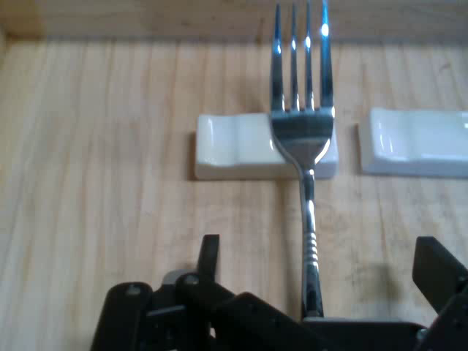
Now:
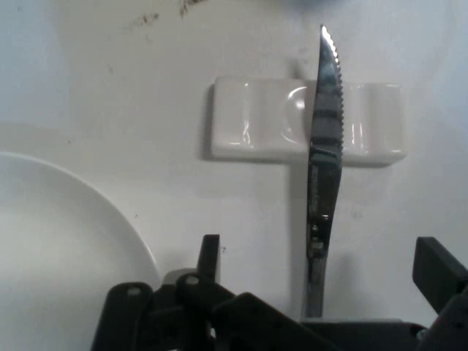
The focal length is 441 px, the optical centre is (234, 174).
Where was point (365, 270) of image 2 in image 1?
out of view
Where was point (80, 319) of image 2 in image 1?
out of view
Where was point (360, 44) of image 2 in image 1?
out of view
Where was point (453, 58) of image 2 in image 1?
out of view
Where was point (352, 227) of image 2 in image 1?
out of view
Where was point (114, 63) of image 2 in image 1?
out of view
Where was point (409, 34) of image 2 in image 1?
out of view
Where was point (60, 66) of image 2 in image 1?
out of view
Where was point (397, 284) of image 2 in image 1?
out of view
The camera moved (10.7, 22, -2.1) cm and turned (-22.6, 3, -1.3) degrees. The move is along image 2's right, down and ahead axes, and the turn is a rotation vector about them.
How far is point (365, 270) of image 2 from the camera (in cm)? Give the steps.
In image 1: out of view, so can't triangulate
Depth ≈ 23.4 cm
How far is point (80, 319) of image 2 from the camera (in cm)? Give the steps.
In image 1: out of view, so can't triangulate
Depth ≈ 21.8 cm
